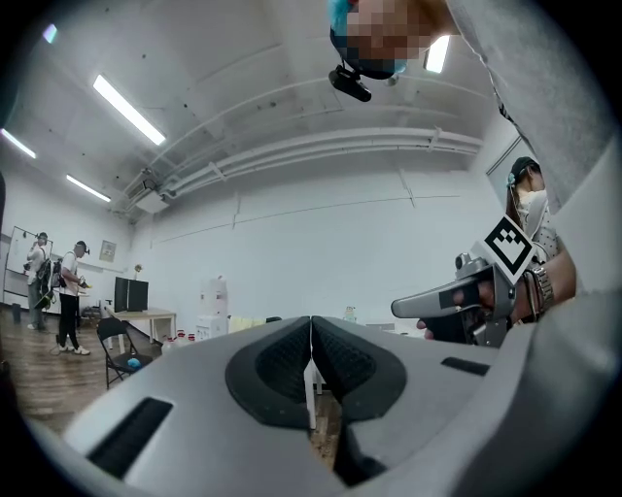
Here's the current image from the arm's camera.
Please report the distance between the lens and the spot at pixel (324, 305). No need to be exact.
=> About 150 cm.
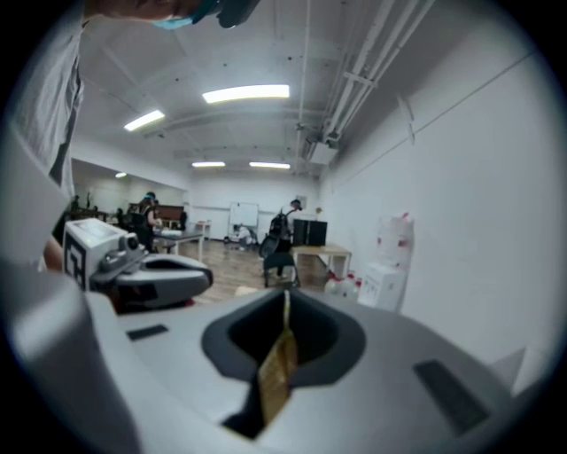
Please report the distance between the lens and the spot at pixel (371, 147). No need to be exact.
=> About 168 cm.
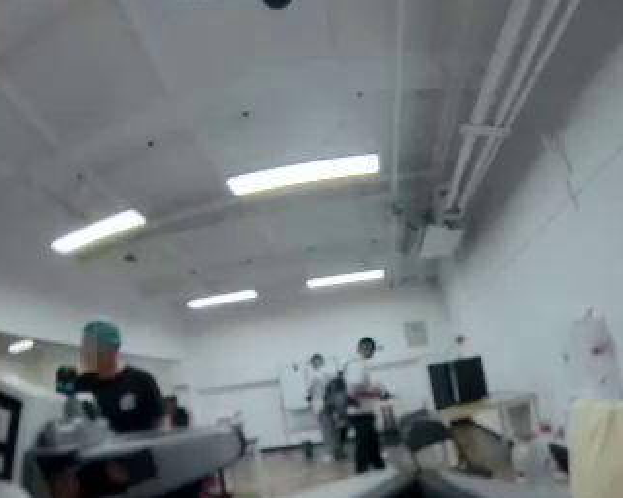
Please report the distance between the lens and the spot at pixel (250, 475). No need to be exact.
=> About 372 cm.
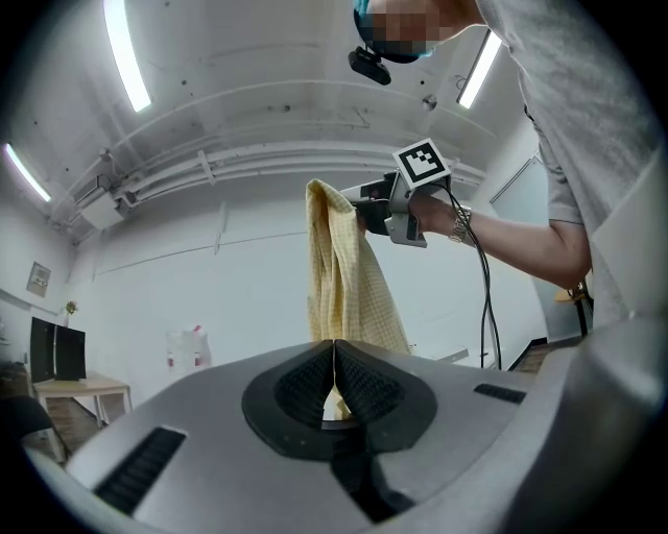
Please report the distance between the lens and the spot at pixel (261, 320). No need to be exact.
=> About 115 cm.
